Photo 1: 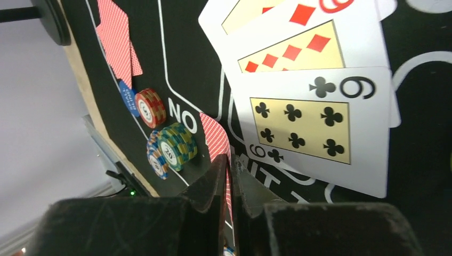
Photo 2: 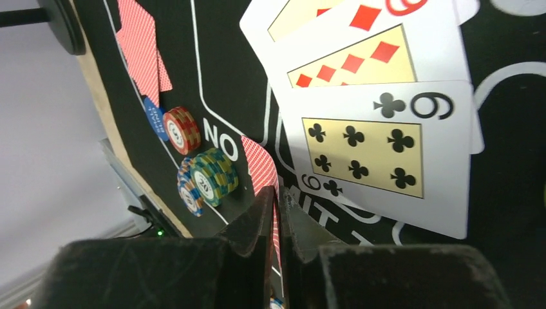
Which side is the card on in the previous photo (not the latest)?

right

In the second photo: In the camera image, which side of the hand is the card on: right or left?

right

